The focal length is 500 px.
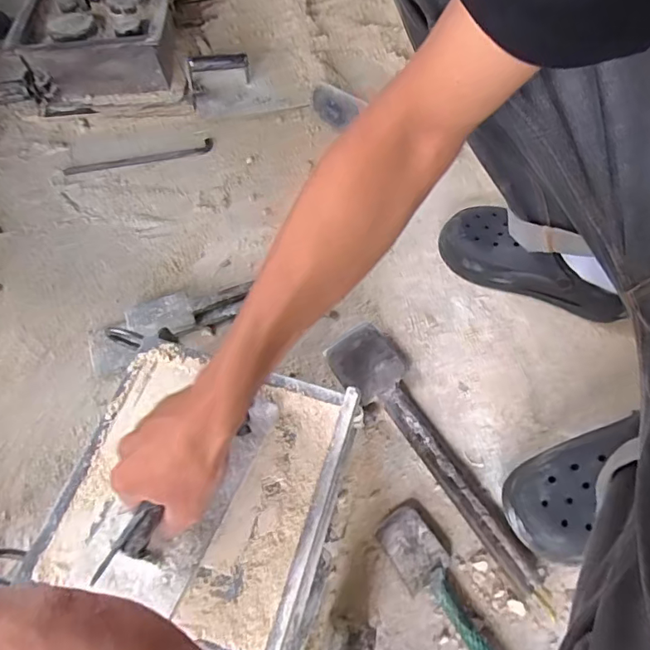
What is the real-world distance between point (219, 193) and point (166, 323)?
0.242m

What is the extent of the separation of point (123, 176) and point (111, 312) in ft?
0.810

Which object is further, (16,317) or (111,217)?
(111,217)

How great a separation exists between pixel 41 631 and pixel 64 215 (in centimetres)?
72.6

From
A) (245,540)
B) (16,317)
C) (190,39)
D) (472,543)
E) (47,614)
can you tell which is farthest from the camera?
(190,39)

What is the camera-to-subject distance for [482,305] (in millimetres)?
677

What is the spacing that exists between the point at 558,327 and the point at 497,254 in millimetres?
128

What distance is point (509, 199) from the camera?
22.32 inches

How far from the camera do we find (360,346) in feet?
2.076

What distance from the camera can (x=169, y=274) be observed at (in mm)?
724

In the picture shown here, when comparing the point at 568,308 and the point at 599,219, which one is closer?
the point at 599,219

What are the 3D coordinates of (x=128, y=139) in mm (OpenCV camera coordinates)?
(-326, -314, 845)

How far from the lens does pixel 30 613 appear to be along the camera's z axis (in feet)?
0.588

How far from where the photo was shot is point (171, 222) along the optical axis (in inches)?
30.24

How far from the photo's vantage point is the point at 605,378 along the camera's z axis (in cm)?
61.3

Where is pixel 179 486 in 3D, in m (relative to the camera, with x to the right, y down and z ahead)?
(-0.098, 0.108, 0.368)

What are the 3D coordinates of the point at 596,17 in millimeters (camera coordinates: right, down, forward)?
(123, -139, 203)

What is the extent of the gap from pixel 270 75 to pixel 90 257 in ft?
1.483

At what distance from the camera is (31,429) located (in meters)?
0.636

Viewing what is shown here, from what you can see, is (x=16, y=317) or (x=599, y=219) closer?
(x=599, y=219)

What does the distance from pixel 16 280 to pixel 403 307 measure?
20.99 inches

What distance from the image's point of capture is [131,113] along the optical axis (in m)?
0.853

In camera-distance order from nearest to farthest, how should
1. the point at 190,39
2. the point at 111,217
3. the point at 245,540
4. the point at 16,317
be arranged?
the point at 245,540, the point at 16,317, the point at 111,217, the point at 190,39
